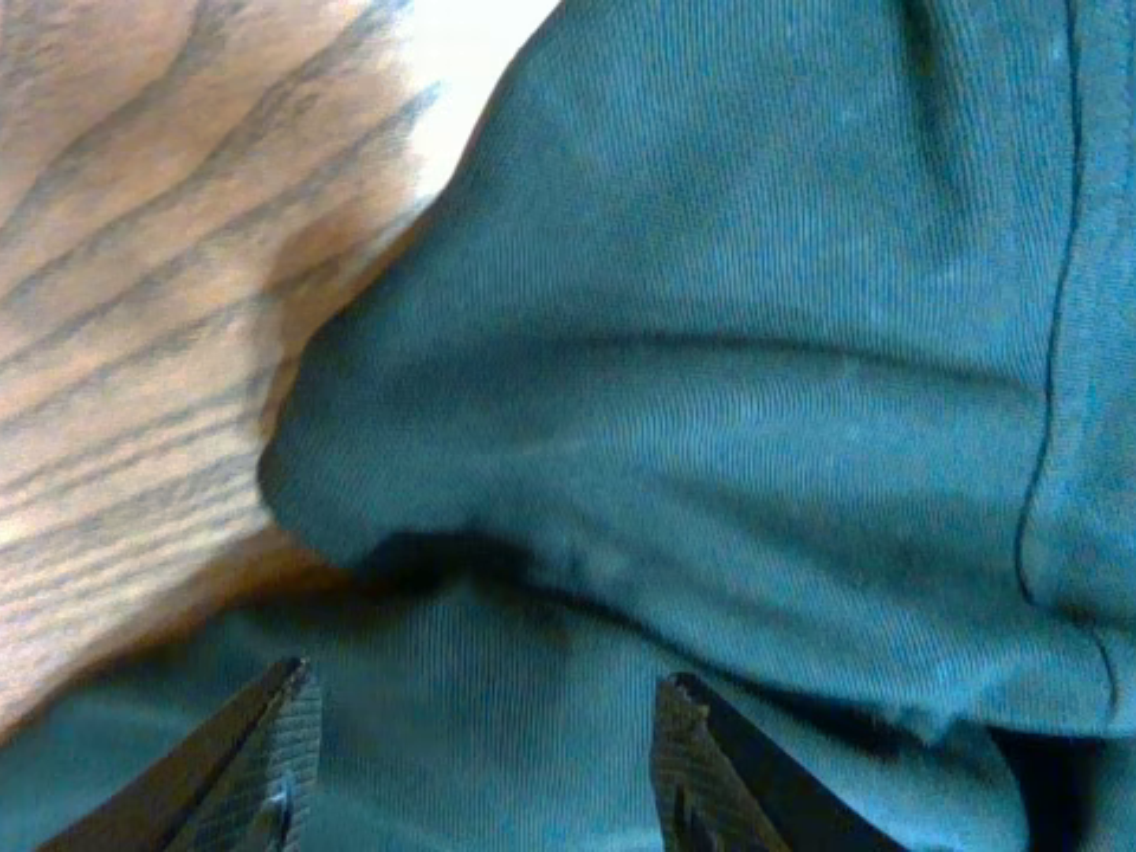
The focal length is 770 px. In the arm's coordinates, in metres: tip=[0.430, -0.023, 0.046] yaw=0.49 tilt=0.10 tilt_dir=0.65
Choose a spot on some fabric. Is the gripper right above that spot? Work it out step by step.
Fabric: at (786, 356)
Spot straight below the gripper: (465, 523)
Error right in the image: about 0.053 m
Error up in the image: about 0.029 m
Image right, in the arm's axes = (cos(yaw), sin(yaw)) = (cos(0.49), sin(0.49)) = (0.882, 0.471)
Image up, in the arm's axes = (-sin(yaw), cos(yaw)) = (-0.471, 0.882)
Move = error right * image right + error up * image up = 0.053 * (0.882, 0.471) + 0.029 * (-0.471, 0.882) = (0.033, 0.051) m
Goal = tip + move = (0.430, -0.023) + (0.033, 0.051) = (0.463, 0.028) m
Distance to move = sqrt(0.033^2 + 0.051^2) = 0.061 m
Lined up (within 0.02 m)? 0.061 >= 0.02, so no
